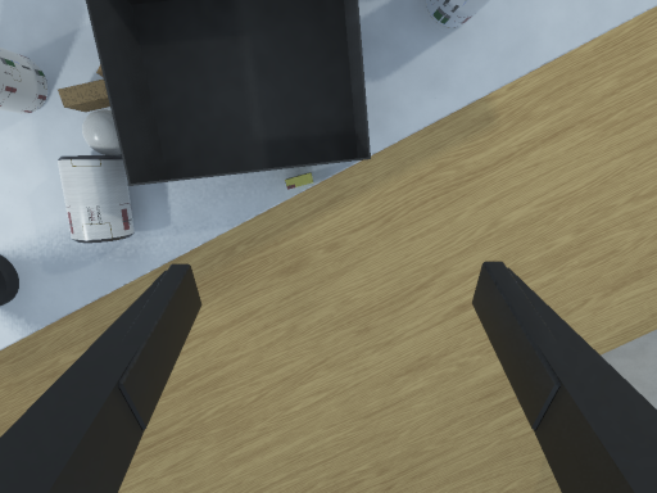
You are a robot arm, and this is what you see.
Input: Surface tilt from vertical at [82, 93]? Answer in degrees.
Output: ~90 degrees
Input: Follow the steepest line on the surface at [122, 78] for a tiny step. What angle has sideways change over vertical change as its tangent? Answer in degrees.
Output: ~0 degrees
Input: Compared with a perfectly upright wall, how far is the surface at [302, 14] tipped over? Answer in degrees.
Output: ~90 degrees
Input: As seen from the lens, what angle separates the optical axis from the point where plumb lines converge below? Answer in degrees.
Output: ~13 degrees
